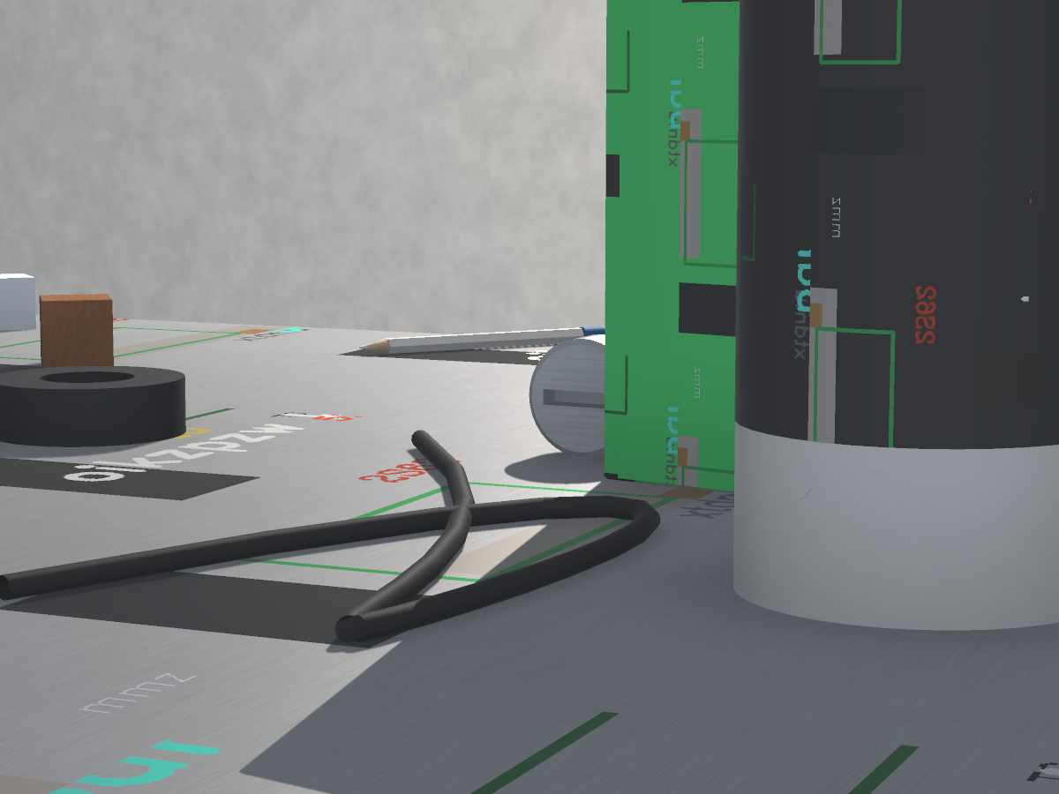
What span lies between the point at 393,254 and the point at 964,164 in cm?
354.9

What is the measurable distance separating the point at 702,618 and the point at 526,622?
0.039 meters

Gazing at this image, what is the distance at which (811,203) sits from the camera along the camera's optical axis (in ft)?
1.768

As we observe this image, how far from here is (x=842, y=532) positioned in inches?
21.36

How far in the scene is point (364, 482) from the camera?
0.735 metres

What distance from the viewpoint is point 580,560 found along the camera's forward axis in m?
0.595

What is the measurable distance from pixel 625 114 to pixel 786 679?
0.269 metres

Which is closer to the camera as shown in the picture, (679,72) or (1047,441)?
(1047,441)

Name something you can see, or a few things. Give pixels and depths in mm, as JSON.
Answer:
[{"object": "pencil", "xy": [481, 340], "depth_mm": 1091}]

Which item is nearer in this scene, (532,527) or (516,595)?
(516,595)

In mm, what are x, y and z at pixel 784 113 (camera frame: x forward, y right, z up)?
(543, 56, 62)

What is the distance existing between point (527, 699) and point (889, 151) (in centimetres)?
14.4

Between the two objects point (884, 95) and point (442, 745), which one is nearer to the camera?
point (442, 745)

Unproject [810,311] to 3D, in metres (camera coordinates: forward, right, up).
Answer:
(0.542, 0.062, 0.019)

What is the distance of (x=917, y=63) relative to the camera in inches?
20.62

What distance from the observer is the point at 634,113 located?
2.365 ft

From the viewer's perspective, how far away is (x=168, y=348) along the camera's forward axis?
1095mm

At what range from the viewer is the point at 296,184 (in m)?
4.161
